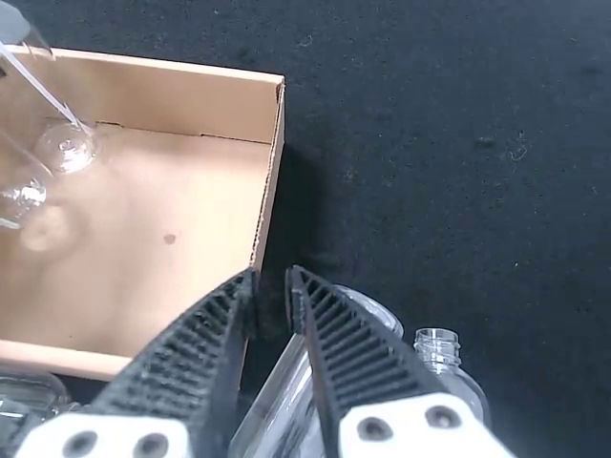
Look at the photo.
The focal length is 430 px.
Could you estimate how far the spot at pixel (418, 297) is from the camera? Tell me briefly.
Depth: 22.0 cm.
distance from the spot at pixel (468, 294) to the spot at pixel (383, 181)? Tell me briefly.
I get 7.7 cm.
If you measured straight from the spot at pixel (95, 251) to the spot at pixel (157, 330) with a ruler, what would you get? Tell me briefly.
That's roughly 5.6 cm.
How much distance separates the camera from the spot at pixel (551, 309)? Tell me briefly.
About 21.8 cm from the camera.
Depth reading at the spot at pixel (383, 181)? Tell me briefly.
25.0 cm or so.
